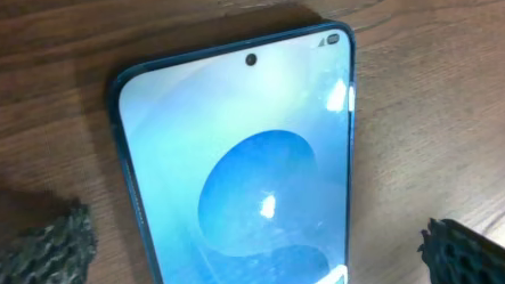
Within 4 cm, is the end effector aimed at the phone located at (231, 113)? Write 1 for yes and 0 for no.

1

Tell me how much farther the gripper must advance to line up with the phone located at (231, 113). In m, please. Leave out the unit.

0.021

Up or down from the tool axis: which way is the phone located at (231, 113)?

up

